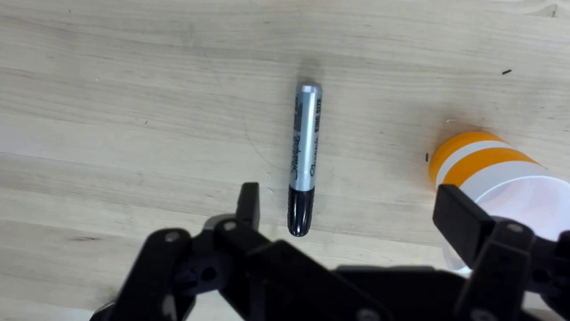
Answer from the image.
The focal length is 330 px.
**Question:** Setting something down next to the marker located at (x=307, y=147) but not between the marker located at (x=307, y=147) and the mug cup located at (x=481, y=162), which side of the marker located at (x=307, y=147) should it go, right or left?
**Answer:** left

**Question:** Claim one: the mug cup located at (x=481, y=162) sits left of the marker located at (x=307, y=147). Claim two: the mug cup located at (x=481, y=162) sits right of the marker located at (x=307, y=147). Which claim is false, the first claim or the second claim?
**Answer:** the first claim

